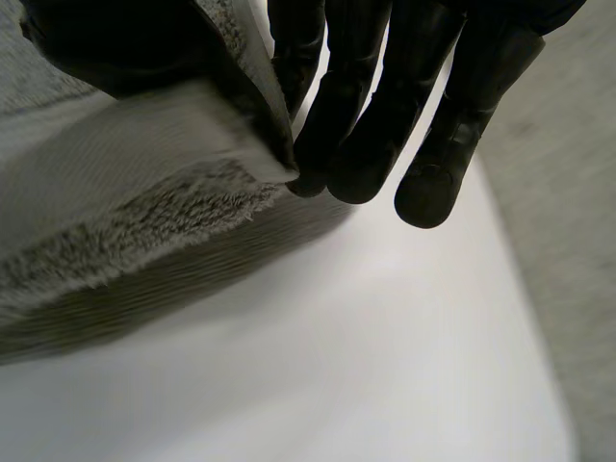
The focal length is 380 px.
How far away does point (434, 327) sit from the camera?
0.402 m

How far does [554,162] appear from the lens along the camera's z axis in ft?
1.619

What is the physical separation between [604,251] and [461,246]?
17.5cm

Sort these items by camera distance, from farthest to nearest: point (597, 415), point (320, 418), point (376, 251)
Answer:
point (597, 415)
point (376, 251)
point (320, 418)

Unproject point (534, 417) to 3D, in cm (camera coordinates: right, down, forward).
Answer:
(28.6, 23.6, 46.7)

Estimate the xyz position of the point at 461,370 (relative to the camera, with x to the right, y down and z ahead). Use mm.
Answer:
(170, 154, 409)

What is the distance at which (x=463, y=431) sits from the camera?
38.8 cm

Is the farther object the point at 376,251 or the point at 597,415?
the point at 597,415

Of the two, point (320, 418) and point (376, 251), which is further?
point (376, 251)

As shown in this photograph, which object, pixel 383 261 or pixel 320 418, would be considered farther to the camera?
pixel 383 261

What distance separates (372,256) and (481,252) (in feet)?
0.679

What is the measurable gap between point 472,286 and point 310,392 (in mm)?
262

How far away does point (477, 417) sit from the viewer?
1.328 ft

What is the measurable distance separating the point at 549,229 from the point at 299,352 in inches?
15.74

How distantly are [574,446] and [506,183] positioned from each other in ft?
1.193

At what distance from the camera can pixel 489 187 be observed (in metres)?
0.557

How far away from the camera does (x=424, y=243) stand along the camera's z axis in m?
0.431

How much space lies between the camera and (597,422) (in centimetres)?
48.5

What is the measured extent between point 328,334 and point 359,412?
0.243 ft

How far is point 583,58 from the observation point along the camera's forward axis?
46.2cm

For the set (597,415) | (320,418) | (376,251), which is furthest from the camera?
(597,415)

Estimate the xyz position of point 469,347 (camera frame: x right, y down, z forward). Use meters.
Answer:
(0.186, 0.136, 0.427)

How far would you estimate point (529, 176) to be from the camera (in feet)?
1.695
